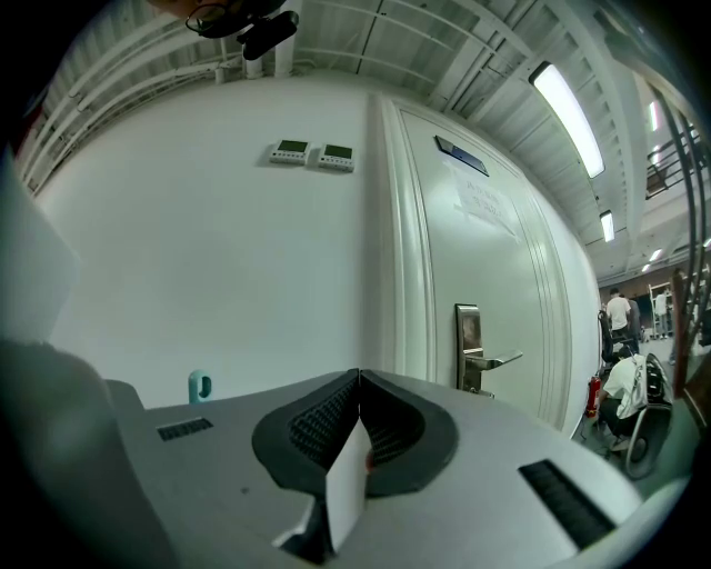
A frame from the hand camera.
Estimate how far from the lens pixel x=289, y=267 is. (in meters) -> 0.269
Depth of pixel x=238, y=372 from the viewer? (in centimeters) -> 20.8
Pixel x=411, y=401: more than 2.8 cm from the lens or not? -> yes
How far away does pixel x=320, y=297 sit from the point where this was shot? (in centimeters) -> 27.1
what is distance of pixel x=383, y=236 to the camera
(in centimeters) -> 32.5
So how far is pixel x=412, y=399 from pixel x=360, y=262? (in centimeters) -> 25.9
